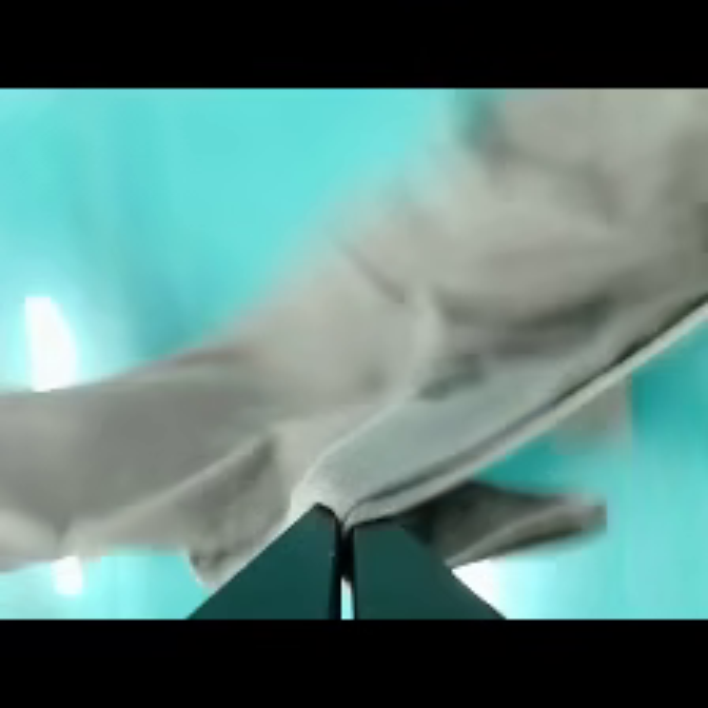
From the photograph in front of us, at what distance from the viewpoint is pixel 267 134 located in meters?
0.428

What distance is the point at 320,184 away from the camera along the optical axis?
414 mm

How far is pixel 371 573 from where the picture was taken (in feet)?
0.472

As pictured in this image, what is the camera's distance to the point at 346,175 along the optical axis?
1.334 ft

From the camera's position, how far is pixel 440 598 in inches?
5.16

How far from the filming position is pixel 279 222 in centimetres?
42.6

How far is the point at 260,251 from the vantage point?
432 millimetres

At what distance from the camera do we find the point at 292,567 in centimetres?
14.7
